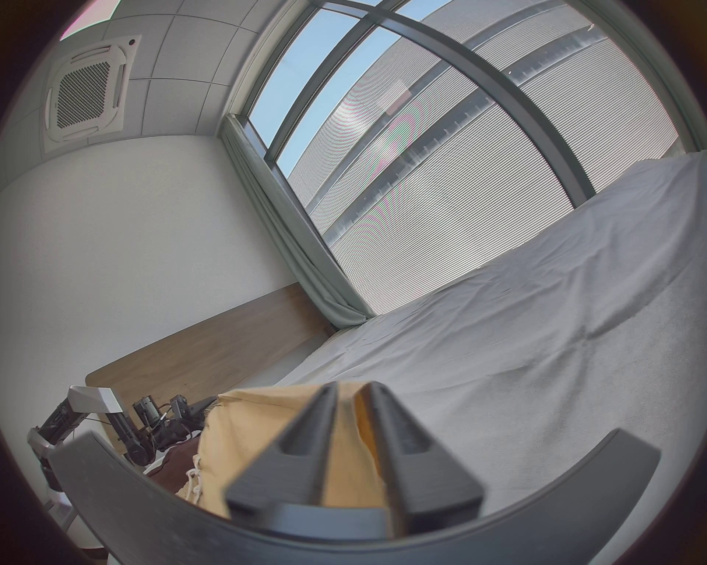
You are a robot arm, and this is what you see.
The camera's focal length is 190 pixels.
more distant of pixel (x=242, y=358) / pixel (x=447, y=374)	Pixel (x=242, y=358).
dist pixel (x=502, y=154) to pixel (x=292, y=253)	1.3 meters.
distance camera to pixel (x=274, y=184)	1.3 meters.
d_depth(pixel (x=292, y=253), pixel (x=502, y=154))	0.7 meters.
